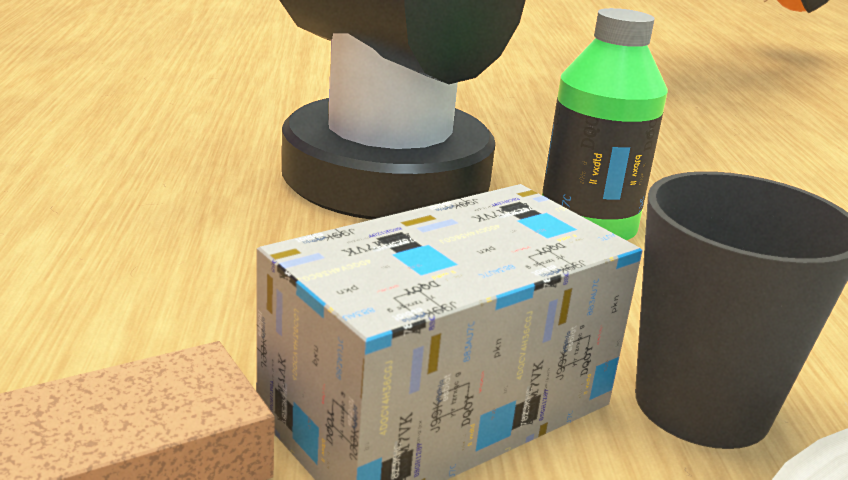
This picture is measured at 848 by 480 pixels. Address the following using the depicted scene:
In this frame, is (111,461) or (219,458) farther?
(219,458)

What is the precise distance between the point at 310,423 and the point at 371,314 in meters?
0.055

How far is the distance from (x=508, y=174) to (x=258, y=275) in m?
0.299

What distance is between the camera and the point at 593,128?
19.11 inches

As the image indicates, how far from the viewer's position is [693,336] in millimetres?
335

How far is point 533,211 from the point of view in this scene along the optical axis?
1.197ft

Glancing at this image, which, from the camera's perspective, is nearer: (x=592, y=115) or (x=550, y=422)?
(x=550, y=422)

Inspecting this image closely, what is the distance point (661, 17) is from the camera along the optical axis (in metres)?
1.073

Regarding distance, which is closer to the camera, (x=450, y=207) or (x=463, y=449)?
(x=463, y=449)

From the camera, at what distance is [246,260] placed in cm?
46.1

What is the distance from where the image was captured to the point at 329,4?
49.3cm

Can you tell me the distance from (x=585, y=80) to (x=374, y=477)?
26.5 centimetres

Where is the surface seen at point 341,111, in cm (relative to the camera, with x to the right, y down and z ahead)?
(-4.7, -7.4, 52.4)

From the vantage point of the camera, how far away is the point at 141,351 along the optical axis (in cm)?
38.2

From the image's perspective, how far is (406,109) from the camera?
1.678ft

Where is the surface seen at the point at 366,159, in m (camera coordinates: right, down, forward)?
(-0.032, -0.044, 0.502)

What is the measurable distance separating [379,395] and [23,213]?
290 mm

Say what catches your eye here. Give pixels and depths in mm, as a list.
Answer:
- bottle (607, 124): 482 mm
